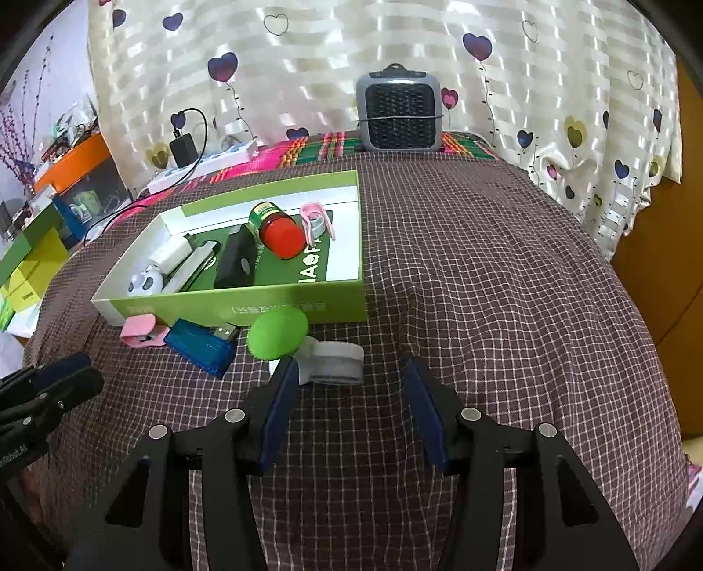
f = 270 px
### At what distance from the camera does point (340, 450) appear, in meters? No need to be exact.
approximately 0.11 meters

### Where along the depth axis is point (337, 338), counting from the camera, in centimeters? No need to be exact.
approximately 16 centimeters

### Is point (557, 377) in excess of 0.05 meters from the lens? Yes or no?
yes

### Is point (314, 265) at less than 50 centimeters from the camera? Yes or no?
yes

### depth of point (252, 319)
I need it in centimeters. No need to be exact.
approximately 16 centimeters

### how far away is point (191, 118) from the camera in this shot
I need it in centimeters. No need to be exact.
approximately 43 centimeters

